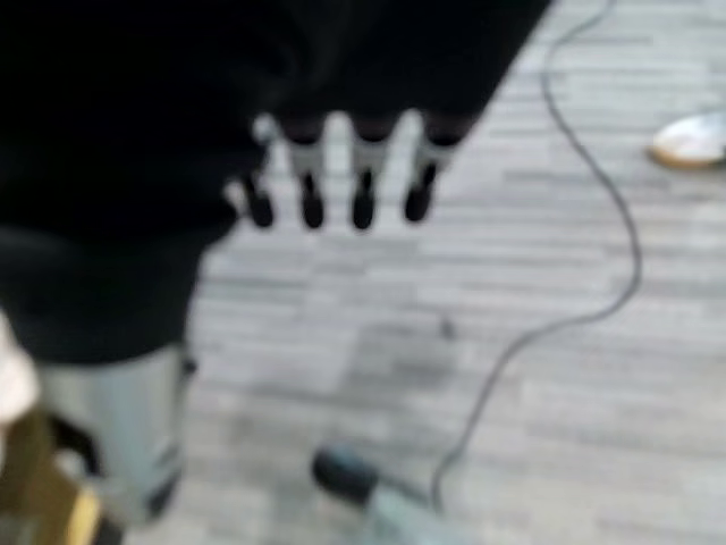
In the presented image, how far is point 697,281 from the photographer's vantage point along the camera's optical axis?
1.989 ft

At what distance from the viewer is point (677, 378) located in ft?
1.799

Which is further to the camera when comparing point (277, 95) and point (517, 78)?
point (517, 78)

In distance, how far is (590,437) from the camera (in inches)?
21.14

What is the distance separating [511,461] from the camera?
1.784ft

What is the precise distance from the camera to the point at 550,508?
0.510 metres

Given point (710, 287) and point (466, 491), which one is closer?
point (466, 491)

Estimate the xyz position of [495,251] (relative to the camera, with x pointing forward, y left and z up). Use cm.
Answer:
(70.0, -29.1, 7.5)

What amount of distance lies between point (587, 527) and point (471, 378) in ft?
0.795

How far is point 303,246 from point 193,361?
32.6 centimetres

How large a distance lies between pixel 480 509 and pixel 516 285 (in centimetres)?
37.5

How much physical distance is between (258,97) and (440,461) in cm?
58.4

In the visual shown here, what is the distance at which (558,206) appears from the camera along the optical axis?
716mm

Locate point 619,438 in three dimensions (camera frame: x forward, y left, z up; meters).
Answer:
(0.529, -0.404, -0.219)

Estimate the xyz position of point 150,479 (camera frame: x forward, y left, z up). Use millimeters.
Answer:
(211, 115, -111)

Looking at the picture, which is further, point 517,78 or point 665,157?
point 517,78

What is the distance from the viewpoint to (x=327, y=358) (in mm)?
669

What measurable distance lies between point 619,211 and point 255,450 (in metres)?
0.804

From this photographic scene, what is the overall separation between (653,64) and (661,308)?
64.2 cm

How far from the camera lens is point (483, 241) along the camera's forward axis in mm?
714

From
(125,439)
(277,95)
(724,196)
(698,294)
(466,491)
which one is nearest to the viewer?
(277,95)

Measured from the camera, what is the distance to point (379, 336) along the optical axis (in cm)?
66.8

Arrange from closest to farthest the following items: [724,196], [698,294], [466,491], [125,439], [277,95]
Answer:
[277,95]
[125,439]
[466,491]
[698,294]
[724,196]
